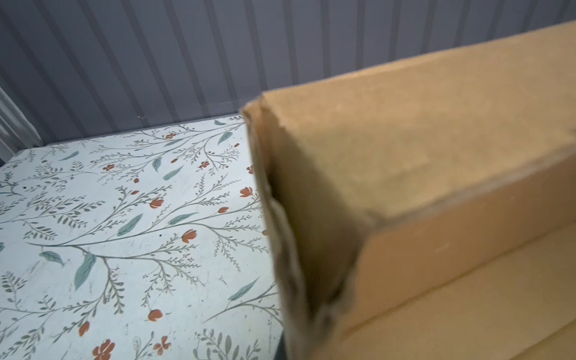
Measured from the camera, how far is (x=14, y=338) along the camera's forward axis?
22.3 centimetres

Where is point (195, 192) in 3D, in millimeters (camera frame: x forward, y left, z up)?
(322, 109, -15)

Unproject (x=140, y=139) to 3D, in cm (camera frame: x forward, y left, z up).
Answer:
(43.5, 23.2, 6.0)

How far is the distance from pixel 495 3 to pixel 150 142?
0.582m

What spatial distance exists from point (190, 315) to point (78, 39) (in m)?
0.432

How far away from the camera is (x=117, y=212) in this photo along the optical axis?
0.317 metres

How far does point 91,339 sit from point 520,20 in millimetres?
686

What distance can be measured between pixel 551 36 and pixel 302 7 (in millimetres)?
386

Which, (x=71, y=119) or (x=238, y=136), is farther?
(x=71, y=119)

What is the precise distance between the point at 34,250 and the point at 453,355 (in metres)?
0.388

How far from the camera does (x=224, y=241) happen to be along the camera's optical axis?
0.263 meters

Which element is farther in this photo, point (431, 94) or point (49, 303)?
point (49, 303)

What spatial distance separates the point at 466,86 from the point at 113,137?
50.9 centimetres

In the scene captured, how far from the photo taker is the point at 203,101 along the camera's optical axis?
48.8 cm

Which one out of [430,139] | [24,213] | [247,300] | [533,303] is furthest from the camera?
[24,213]

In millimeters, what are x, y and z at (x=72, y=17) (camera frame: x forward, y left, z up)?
(402, 307, 217)

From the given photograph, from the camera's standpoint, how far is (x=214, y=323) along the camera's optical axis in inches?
8.10

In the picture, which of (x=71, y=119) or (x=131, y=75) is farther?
(x=71, y=119)

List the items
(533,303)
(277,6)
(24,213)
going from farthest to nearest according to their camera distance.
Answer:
1. (277,6)
2. (24,213)
3. (533,303)

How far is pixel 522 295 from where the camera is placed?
163mm

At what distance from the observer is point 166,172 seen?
1.186 feet

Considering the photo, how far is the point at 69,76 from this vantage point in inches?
17.72

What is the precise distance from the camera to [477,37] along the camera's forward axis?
1.452 feet
